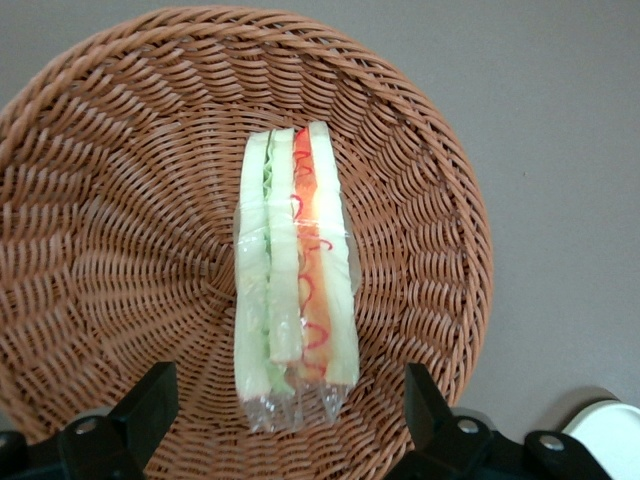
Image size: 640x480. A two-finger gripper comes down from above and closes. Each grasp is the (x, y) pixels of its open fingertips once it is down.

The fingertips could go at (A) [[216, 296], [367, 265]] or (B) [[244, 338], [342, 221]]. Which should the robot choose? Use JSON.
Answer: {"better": "A", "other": "finger_hits_object"}

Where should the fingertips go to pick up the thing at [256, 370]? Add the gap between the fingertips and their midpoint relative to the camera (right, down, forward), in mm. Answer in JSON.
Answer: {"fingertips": [[212, 282], [371, 260]], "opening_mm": 73, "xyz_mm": [-14, 12, 176]}

